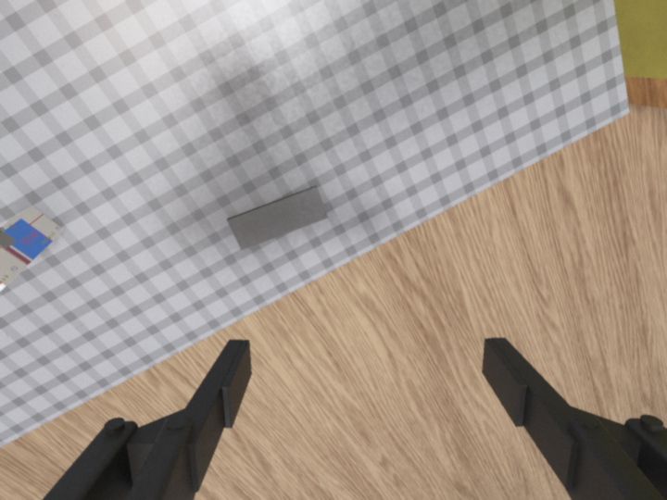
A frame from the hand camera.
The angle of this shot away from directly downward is 27 deg.
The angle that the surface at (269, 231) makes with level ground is 0 deg.
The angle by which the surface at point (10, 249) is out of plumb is 0 deg.
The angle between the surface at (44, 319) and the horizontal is 0 deg.
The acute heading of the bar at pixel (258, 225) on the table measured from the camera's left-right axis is 18 deg.
